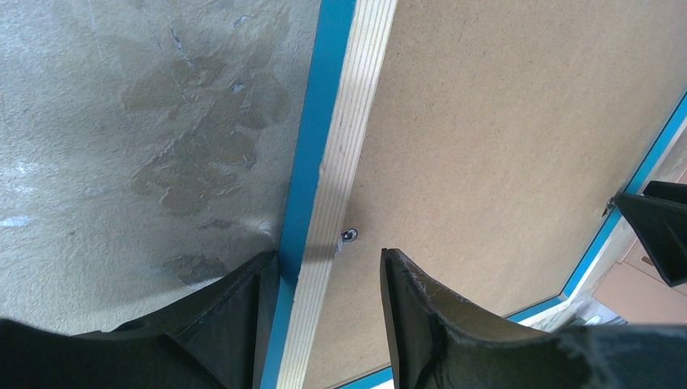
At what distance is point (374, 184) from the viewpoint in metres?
0.152

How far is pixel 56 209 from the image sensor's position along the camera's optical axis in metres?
0.101

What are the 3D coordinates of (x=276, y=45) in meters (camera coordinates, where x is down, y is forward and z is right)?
(-0.047, 0.110, -0.021)

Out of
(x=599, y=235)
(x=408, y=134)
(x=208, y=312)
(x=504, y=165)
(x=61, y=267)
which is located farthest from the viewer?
(x=599, y=235)

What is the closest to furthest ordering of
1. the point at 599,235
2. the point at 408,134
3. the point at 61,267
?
the point at 61,267 < the point at 408,134 < the point at 599,235

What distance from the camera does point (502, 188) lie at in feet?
0.684

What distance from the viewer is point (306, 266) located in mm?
144

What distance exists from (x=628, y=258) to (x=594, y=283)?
2.02 inches

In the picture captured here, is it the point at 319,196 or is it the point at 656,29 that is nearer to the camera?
the point at 319,196

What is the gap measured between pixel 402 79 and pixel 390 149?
0.094ft

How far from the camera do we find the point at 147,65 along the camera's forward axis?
0.315 feet

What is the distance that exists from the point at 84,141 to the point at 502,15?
0.158 metres

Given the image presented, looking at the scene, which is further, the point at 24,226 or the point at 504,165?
the point at 504,165

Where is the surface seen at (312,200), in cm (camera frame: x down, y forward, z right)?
(0.2, 13.1, -1.2)

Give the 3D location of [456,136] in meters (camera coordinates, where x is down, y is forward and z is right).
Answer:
(-0.028, 0.164, 0.053)

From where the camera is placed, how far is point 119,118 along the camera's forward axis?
9.8 cm

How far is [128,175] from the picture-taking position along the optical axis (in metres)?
0.107

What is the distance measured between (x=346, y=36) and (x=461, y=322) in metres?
0.089

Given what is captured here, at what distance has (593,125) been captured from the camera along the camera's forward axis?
230 mm

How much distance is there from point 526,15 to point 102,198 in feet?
0.585

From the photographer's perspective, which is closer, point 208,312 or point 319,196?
point 208,312

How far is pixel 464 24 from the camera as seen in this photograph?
136 millimetres

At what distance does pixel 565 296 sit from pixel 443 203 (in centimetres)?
28.7
